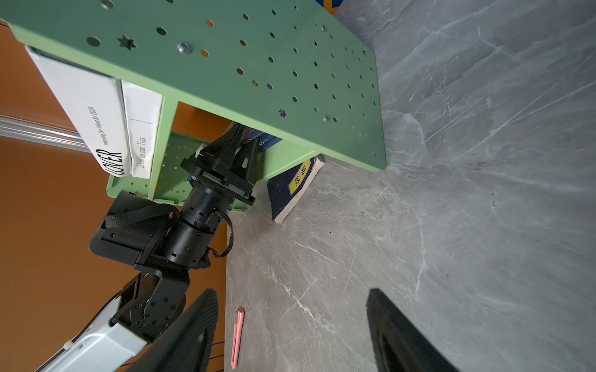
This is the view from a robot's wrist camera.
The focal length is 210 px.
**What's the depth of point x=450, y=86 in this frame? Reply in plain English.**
The z-distance from the camera to point x=450, y=86 is 24.8 centimeters.

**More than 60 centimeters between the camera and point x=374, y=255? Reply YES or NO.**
NO

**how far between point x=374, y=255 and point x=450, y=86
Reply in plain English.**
The distance of point x=374, y=255 from point x=450, y=86 is about 22.0 centimeters.

